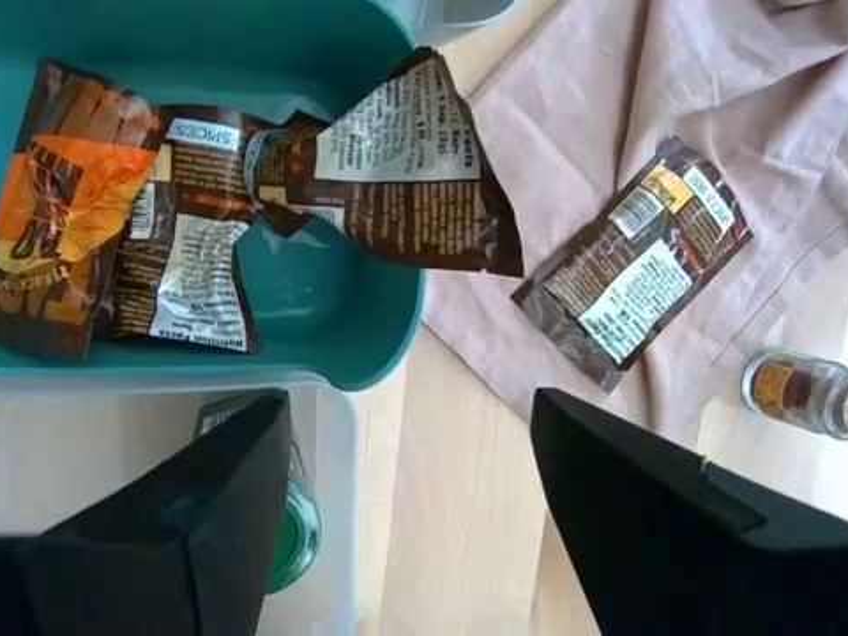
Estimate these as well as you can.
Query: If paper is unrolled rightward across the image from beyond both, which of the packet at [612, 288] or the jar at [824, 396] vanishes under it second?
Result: the jar
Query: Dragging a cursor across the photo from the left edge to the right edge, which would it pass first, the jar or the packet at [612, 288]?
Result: the packet
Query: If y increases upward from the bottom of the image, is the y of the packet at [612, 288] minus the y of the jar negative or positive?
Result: positive
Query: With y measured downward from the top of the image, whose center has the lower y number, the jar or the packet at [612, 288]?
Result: the packet
